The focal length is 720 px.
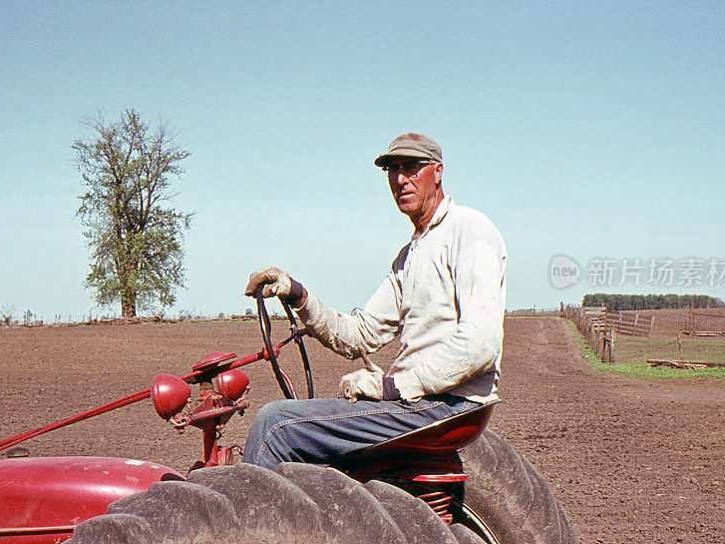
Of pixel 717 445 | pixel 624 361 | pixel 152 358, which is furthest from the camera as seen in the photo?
pixel 624 361

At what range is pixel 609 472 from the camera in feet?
23.8

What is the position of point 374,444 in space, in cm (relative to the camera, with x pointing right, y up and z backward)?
(4, -59, -244)

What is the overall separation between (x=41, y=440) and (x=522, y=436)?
224 inches

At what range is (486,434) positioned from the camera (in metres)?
3.15

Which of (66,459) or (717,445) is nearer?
(66,459)

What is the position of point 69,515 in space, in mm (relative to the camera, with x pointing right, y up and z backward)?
(-1131, -939, -2794)

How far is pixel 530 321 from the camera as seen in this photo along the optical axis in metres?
48.7

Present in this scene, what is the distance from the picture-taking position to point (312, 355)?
20.4 metres

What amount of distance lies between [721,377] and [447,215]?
16.6 m

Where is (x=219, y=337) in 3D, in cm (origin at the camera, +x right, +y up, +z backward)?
(-465, -215, -2354)

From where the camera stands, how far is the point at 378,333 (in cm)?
331

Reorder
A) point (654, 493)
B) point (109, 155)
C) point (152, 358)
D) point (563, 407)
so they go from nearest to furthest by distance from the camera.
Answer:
point (654, 493), point (563, 407), point (152, 358), point (109, 155)

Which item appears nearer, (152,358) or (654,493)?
(654,493)

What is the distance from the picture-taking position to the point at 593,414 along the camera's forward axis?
11058mm

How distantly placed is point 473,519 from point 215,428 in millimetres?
1087

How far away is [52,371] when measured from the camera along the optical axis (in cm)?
1426

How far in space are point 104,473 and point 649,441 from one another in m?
7.73

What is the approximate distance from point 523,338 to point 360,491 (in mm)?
30283

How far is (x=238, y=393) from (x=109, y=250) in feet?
112

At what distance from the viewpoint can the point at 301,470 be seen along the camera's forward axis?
2.23 m

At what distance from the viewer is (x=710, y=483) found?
6.83 metres
